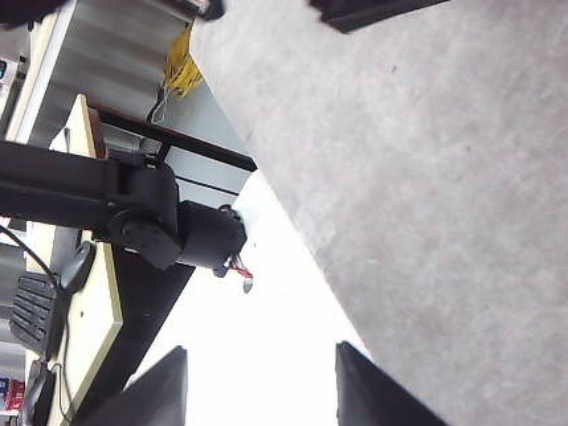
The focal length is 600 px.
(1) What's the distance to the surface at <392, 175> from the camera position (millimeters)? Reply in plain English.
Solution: In camera coordinates, the surface at <392, 175> has a depth of 426 mm.
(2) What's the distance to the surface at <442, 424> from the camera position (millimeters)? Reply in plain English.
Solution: In camera coordinates, the surface at <442, 424> has a depth of 92 mm.
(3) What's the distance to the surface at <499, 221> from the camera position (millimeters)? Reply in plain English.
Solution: In camera coordinates, the surface at <499, 221> has a depth of 343 mm.
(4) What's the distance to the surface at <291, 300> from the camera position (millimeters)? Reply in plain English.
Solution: In camera coordinates, the surface at <291, 300> has a depth of 486 mm.
